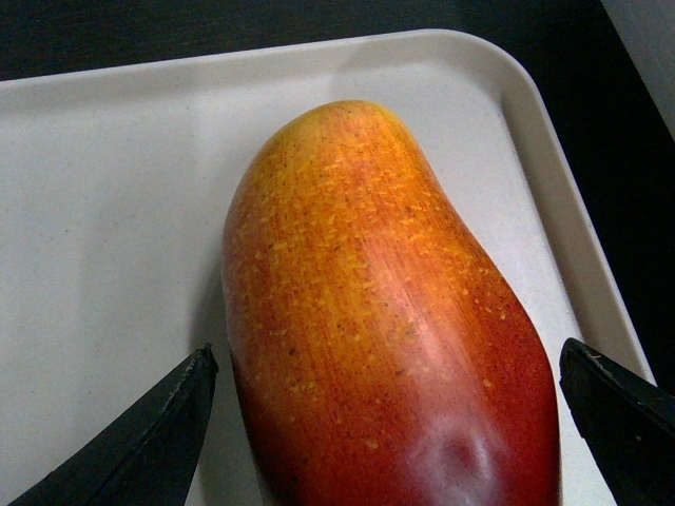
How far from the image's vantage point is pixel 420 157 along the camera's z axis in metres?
0.10

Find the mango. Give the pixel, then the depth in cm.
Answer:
[380,316], 7.0 cm

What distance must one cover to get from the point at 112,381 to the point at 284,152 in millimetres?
84

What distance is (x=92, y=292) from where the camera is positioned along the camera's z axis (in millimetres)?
128

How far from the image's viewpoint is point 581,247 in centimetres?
12.8

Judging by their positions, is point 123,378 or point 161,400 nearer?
point 161,400

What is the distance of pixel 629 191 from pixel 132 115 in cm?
17.4

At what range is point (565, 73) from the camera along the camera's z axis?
153 mm

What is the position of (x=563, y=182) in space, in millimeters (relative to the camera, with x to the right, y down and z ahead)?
(67, -25, 132)

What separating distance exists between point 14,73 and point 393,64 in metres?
0.14

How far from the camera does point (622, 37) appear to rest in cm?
13.7

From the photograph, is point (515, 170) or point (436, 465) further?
point (515, 170)

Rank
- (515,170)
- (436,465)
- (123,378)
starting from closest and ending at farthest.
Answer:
(436,465) → (123,378) → (515,170)

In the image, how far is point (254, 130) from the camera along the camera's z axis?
146 mm

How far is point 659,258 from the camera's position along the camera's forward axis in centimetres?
13.8

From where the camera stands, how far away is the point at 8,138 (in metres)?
0.14

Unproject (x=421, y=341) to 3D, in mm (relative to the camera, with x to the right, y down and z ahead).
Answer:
(12, 13, 69)

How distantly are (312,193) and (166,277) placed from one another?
0.07 m
